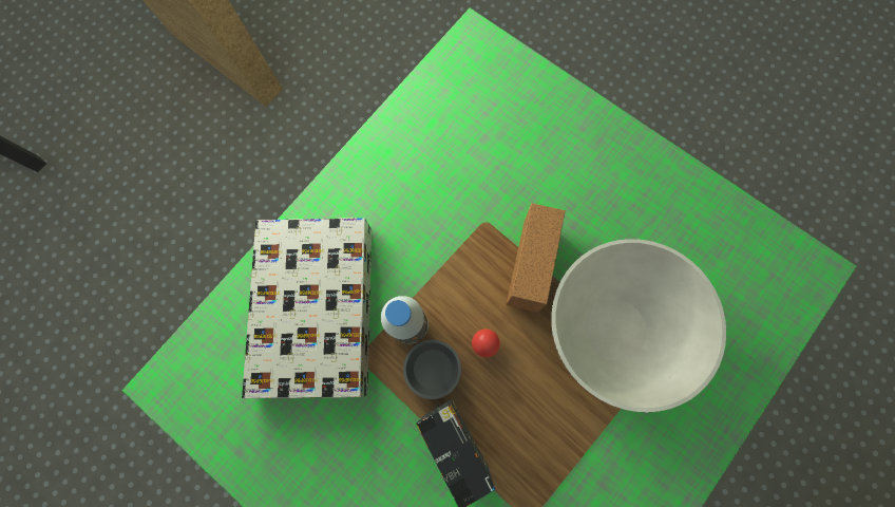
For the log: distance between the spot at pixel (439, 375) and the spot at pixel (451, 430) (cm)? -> 16
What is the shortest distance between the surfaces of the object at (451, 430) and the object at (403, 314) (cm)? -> 9
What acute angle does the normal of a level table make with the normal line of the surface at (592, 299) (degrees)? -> 45
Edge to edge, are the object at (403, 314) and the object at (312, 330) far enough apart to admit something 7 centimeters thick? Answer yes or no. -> No
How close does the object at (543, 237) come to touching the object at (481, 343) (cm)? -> 4
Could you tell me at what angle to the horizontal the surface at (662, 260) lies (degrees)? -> 71
